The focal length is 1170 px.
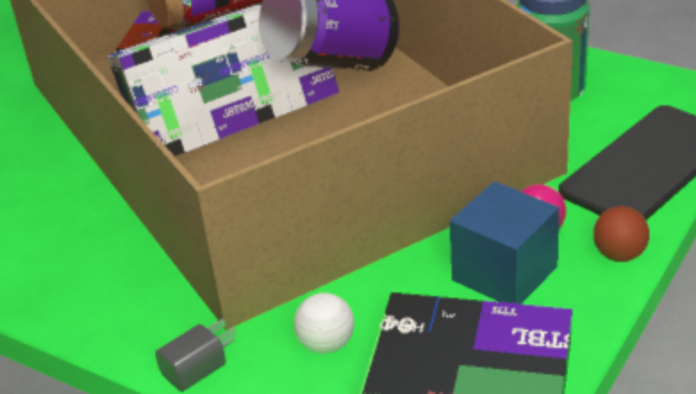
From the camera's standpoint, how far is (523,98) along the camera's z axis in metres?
0.848

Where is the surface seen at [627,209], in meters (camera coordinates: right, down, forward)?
(0.196, 0.009, 0.813)

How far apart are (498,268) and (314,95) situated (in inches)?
11.02

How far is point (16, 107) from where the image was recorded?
1.062m

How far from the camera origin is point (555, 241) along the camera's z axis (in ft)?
2.665

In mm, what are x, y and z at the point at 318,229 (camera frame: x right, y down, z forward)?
(-20, 22, 806)

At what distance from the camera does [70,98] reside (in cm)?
97.1

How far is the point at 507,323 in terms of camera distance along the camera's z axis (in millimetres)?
748

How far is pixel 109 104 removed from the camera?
0.855m

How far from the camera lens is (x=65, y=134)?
102.1 cm

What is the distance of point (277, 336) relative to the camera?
0.799 meters

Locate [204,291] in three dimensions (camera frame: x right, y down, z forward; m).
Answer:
(-0.100, 0.066, 0.820)

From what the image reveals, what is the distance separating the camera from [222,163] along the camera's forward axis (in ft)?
3.156
